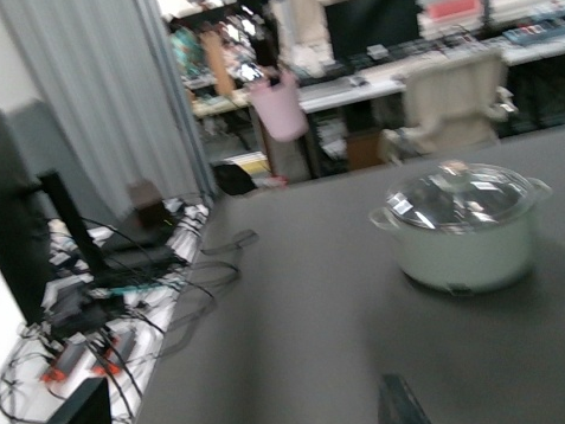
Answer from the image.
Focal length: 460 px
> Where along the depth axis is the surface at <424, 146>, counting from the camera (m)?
The surface at <424, 146> sits about 2.132 meters away.
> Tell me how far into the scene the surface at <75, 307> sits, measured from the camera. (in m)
It's 0.972 meters away.
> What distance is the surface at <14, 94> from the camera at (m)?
2.276 meters.
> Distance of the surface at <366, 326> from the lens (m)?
Estimated at 0.774 meters.
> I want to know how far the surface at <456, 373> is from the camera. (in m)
Depth: 0.642 meters.
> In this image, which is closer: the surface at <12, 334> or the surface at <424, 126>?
The nearer one is the surface at <12, 334>.
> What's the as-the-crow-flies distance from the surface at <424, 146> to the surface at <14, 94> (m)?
I'd say 2.014 meters.
